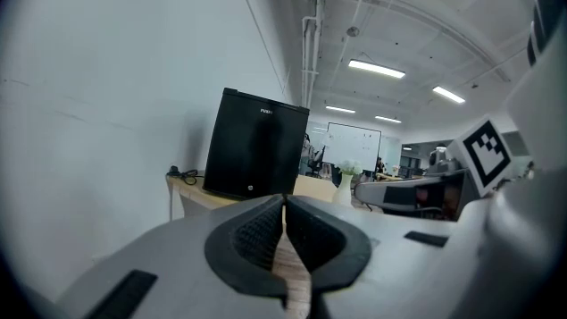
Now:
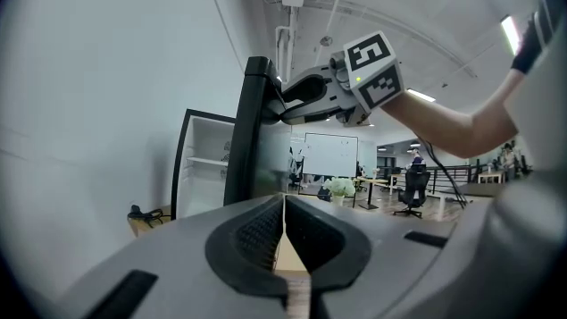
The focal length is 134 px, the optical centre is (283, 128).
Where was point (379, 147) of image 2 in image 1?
[404, 146]
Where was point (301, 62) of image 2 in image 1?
[328, 52]
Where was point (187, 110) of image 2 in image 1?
[225, 88]
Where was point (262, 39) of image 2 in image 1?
[290, 29]
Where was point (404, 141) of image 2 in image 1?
[431, 142]
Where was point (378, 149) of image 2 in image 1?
[403, 148]
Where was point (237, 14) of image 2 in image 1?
[265, 6]
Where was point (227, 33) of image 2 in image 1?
[256, 25]
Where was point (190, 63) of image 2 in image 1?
[225, 53]
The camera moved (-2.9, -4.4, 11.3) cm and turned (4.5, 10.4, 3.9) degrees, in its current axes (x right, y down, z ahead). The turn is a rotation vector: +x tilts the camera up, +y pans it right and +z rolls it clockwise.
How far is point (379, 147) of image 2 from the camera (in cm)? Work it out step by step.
In image 1: (404, 146)
Lens distortion: too large to triangulate
Depth ≈ 519.2 cm
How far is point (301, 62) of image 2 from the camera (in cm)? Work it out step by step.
In image 1: (328, 52)
Lens distortion: too large to triangulate
Depth ≈ 371.1 cm
